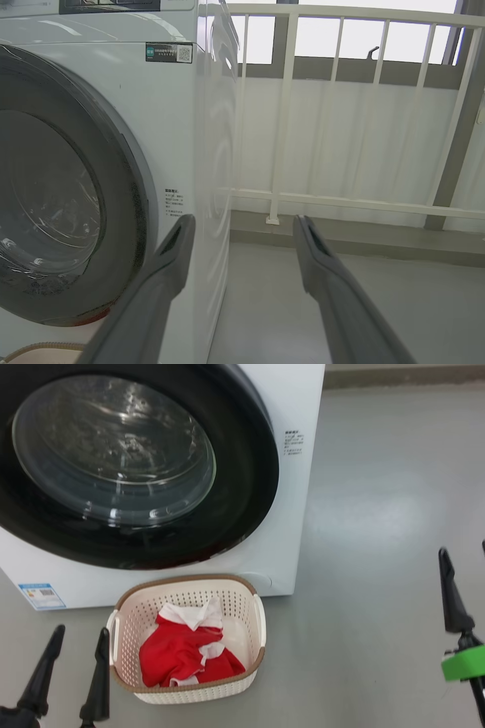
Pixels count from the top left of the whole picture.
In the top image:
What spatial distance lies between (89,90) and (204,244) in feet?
1.04

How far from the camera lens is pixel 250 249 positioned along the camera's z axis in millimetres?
1179

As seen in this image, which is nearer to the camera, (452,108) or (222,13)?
(222,13)

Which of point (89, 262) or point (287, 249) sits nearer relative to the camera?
point (89, 262)

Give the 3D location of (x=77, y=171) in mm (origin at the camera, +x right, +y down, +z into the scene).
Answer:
(-298, -19, 436)

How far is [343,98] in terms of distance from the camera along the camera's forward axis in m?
1.19

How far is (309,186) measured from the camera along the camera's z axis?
1325 millimetres

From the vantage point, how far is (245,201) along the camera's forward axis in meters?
1.38

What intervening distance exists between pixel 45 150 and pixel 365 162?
1257 mm

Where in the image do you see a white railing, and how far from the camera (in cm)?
[284,101], 108.7 cm

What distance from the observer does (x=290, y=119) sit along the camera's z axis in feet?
4.08

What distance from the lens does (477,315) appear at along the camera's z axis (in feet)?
2.73

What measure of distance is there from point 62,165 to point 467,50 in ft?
5.06

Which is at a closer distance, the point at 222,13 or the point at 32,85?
the point at 32,85

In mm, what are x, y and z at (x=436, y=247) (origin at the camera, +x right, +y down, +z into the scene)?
(915, 306, 1175)

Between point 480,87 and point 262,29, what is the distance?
1.00 metres

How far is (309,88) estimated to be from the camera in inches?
46.98

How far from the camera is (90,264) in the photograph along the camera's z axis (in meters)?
0.42
